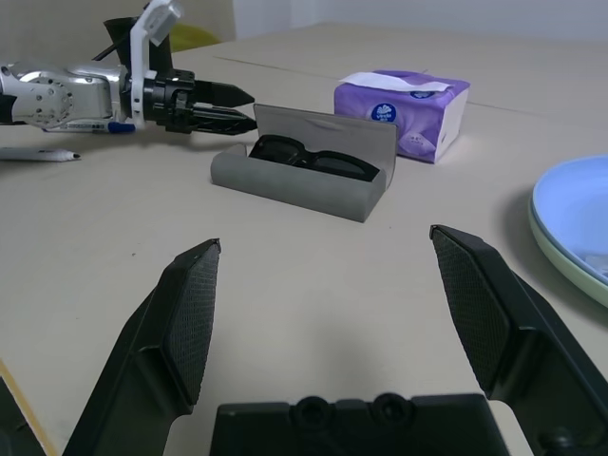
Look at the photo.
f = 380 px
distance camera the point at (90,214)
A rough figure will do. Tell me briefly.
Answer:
About 325 mm from the camera.
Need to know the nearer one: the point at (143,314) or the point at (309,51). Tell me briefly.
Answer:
The point at (143,314) is closer.
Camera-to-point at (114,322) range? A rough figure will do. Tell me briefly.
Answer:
The camera is 233 mm from the point at (114,322).
